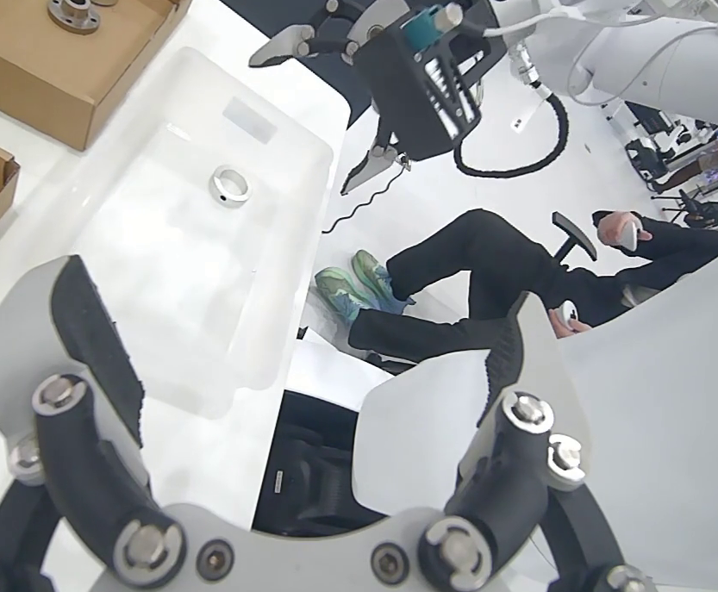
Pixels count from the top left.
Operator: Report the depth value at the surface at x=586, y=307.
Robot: 1.243 meters.
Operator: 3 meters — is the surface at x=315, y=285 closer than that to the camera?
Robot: Yes.
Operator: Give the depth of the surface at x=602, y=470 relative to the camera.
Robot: 0.328 meters.
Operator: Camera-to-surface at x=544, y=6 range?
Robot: 0.241 meters.
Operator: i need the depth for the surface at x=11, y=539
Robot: 0.065 meters.
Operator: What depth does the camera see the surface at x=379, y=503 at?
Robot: 0.446 meters.
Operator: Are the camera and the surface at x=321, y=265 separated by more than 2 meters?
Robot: No.
